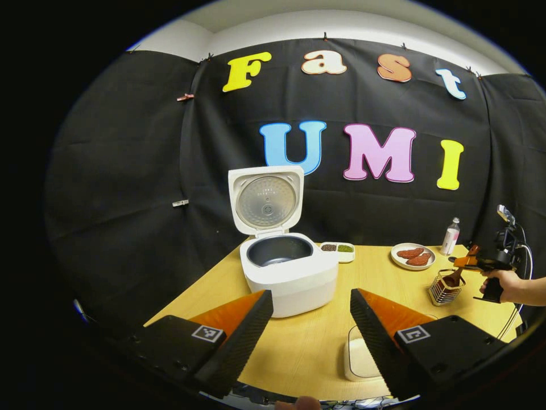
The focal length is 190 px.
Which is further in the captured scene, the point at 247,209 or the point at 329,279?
the point at 247,209

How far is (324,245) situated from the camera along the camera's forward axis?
0.78m

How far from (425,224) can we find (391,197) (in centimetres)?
24.6

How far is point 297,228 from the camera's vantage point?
913mm

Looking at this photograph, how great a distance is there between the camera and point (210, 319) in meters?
0.09

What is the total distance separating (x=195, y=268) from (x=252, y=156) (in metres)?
0.86

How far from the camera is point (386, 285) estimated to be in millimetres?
452

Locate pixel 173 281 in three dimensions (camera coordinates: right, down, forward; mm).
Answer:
(-633, 499, 895)

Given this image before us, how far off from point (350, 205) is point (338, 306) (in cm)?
53.9

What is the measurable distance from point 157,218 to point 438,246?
4.837 ft

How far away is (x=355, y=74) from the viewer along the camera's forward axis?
0.62 m

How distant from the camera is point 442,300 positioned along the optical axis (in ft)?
0.88

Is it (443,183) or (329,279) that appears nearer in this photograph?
(329,279)

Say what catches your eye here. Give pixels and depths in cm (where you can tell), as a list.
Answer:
- wire chopstick holder (445, 288)
- open white rice cooker (286, 267): 38.7 cm

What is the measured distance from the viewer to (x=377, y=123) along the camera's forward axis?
0.65 metres

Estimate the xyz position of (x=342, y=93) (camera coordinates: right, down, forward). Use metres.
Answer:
(0.301, -0.626, 0.687)

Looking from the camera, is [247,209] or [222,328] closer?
[222,328]

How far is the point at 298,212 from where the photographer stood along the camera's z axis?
63.7cm
